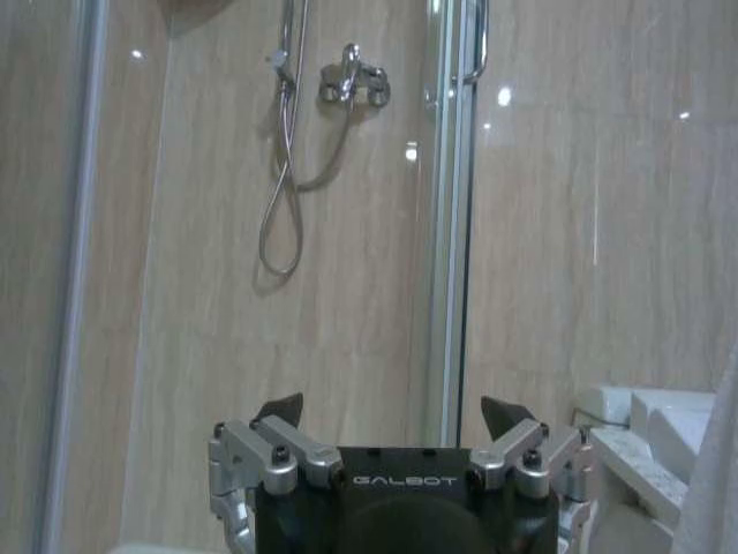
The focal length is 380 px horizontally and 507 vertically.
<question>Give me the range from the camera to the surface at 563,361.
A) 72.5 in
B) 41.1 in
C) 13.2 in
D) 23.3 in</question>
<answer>B</answer>
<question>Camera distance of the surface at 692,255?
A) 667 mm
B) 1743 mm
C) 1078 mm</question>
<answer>C</answer>
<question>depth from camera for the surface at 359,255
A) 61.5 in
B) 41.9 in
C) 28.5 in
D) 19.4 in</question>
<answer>B</answer>
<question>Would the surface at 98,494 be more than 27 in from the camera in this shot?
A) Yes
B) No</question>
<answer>A</answer>
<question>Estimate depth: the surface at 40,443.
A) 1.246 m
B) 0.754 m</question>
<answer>B</answer>
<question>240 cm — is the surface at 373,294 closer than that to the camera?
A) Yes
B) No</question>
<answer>A</answer>
